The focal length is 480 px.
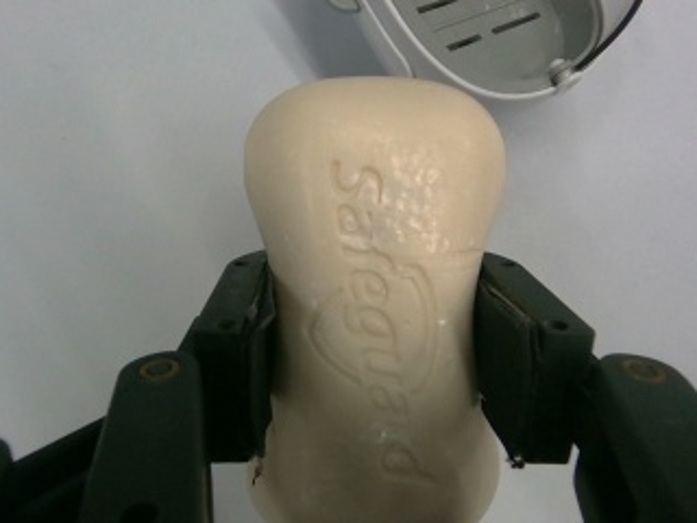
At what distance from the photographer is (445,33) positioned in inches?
6.18

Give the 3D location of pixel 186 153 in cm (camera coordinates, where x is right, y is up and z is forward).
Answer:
(-6.5, 4.3, 18.7)

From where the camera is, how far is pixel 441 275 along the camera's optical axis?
0.084 m

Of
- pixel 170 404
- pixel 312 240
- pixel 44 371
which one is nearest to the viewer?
pixel 170 404

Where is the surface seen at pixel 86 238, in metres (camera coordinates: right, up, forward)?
(-0.102, 0.009, 0.180)

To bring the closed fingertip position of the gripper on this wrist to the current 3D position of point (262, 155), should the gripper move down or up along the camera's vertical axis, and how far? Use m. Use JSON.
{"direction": "up", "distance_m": 0.025}

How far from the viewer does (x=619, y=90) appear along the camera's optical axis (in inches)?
8.13

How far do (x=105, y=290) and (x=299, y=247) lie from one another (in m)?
0.129

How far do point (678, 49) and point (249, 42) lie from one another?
0.610ft

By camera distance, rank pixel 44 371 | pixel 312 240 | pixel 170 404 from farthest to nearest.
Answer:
pixel 44 371, pixel 312 240, pixel 170 404

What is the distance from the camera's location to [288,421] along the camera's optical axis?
0.087m

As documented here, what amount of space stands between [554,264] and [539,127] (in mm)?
58

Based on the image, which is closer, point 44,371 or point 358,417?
point 358,417

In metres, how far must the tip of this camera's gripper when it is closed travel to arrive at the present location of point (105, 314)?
0.118

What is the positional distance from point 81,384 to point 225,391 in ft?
0.436

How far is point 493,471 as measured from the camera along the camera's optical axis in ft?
0.303

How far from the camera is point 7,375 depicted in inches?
6.77

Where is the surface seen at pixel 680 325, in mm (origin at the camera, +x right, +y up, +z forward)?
(135, -26, 197)

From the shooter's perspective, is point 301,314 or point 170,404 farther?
point 301,314

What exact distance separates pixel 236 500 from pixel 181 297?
7.9 centimetres

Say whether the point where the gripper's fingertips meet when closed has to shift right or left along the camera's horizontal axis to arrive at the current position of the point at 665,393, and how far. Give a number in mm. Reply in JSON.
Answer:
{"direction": "right", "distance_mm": 38}

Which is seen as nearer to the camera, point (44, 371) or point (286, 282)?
point (286, 282)

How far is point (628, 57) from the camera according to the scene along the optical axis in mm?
209

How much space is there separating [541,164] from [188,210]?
14.6 centimetres

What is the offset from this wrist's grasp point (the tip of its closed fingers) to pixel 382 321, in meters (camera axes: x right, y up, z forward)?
(0.001, -0.004, -0.031)

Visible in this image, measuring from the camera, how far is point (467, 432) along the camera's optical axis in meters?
0.087

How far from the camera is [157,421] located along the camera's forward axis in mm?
58
